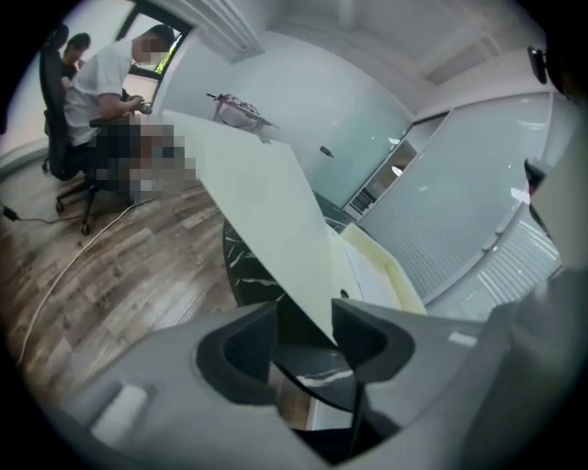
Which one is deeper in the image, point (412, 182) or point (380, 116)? point (380, 116)
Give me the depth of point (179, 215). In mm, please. 873 mm
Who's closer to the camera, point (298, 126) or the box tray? the box tray
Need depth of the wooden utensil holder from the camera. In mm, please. wooden utensil holder not found
